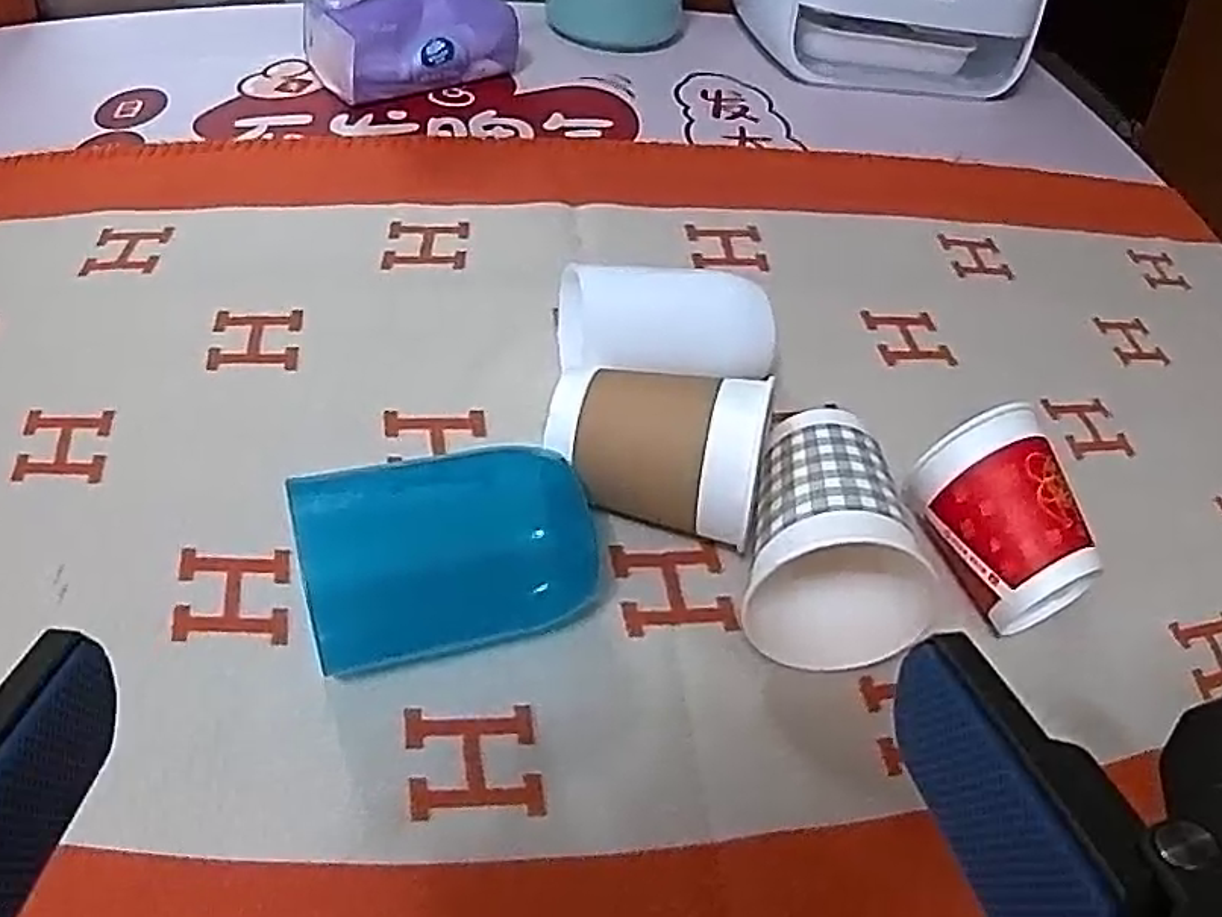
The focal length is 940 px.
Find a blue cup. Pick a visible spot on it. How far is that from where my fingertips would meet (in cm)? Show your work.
Where the fingertips would meet: at (492, 622), depth ≈ 13.1 cm
Blue cup: at (448, 560), depth ≈ 30.8 cm
Forward = object depth - fingertip depth = 30.8 - 13.1 = 17.7 cm
Right of the fingertips ≈ -1.5 cm
Down from the fingertips ≈ 2.6 cm
Distance = √(forward² + right² + down²) = √(17.7² + (-1.5)² + 2.6²) = 18.0 cm
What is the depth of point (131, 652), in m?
0.321
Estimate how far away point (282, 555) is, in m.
0.358
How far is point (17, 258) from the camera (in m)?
0.490
